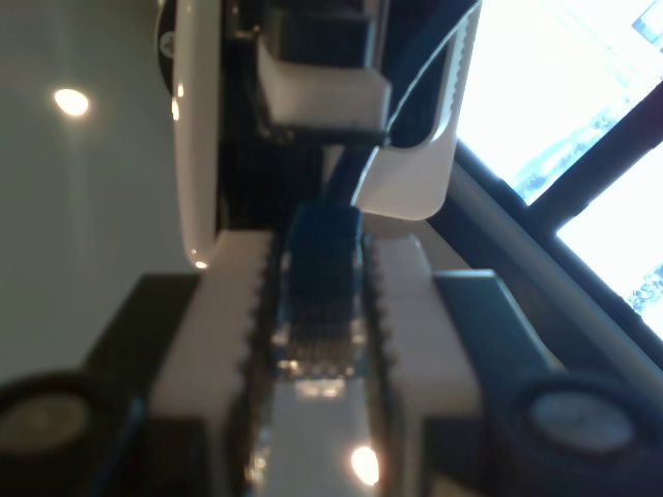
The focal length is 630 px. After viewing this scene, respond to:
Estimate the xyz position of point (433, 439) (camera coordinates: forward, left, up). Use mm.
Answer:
(69, -11, -20)

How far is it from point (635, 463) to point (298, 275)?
2.61 inches

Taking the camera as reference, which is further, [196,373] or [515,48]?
[515,48]

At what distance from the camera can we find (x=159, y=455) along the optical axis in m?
0.068

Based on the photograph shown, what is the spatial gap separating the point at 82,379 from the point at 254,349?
0.069ft

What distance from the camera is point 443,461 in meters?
0.067

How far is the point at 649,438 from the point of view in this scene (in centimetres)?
6.7

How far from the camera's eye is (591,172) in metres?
2.358

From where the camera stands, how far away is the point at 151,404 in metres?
0.075

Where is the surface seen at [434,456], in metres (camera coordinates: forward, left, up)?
(0.067, -0.011, -0.022)

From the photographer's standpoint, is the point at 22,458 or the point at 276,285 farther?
the point at 276,285

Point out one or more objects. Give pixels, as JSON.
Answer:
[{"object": "cable", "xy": [323, 271]}]

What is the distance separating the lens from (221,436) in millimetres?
71

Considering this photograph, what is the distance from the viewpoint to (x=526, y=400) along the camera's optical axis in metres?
0.074

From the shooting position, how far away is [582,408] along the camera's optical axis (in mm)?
71

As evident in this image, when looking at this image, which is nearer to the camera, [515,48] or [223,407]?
[223,407]
